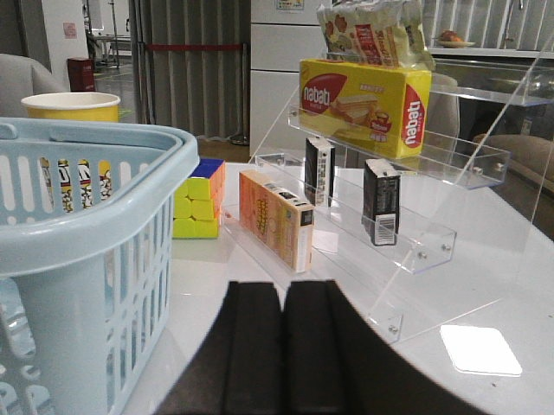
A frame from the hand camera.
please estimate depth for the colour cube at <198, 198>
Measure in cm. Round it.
The camera depth at the colour cube at <198, 198> is 56 centimetres.

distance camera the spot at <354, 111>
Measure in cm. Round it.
The range from the camera to the spot at <354, 111> is 50 centimetres.

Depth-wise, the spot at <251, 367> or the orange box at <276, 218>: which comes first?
Looking at the spot at <251, 367> and the orange box at <276, 218>, the camera sits closer to the spot at <251, 367>.

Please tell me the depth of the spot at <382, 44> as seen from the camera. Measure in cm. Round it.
Relative to the camera, the spot at <382, 44> sits at a depth of 50 centimetres.

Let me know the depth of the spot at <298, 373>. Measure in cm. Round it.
The estimated depth of the spot at <298, 373> from the camera is 8 centimetres.

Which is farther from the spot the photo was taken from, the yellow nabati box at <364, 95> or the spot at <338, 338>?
For the yellow nabati box at <364, 95> versus the spot at <338, 338>, the deeper object is the yellow nabati box at <364, 95>.

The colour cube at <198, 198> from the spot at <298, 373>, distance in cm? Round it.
A straight line from the colour cube at <198, 198> to the spot at <298, 373> would be 49 centimetres long.

